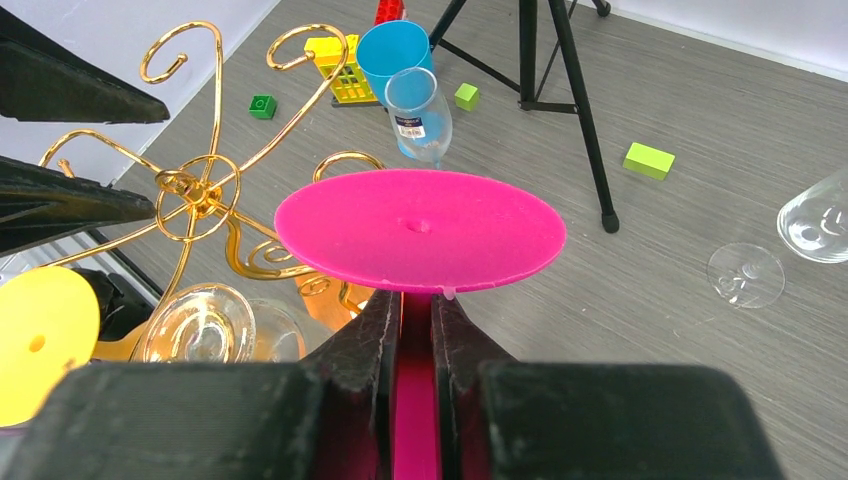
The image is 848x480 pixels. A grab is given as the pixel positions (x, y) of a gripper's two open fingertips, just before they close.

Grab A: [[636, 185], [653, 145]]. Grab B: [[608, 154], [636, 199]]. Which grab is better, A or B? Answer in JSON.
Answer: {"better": "A", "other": "slips"}

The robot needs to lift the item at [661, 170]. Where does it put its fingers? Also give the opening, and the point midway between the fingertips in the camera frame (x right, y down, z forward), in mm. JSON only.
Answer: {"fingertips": [[611, 157], [681, 177]], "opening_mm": 83, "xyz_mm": [270, -92, 529]}

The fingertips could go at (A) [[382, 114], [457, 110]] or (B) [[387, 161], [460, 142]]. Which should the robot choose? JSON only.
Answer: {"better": "A", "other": "misses"}

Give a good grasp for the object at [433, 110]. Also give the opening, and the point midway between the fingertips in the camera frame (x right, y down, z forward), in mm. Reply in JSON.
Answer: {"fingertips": [[382, 125], [454, 99]], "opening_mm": 72, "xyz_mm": [-7, -121, 407]}

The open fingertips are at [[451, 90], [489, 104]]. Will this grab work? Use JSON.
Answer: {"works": true}

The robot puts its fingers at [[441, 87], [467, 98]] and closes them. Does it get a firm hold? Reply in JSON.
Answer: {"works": false, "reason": "finger_hits_object"}

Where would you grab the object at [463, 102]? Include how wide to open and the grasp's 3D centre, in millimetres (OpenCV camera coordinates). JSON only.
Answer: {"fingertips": [[454, 114], [482, 88]], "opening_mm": 58, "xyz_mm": [61, -201, 620]}

